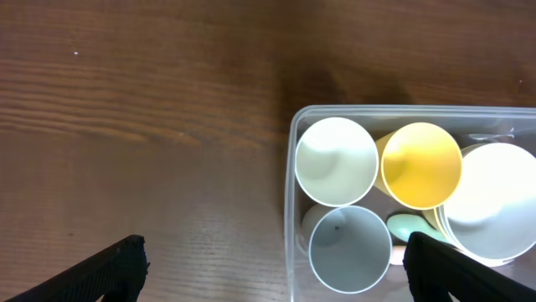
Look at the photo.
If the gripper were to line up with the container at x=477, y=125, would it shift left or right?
Right.
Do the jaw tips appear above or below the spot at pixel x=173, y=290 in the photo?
Above.
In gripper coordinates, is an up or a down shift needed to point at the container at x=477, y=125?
Down.
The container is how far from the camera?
0.282 m.
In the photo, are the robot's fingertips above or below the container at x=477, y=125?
Below.
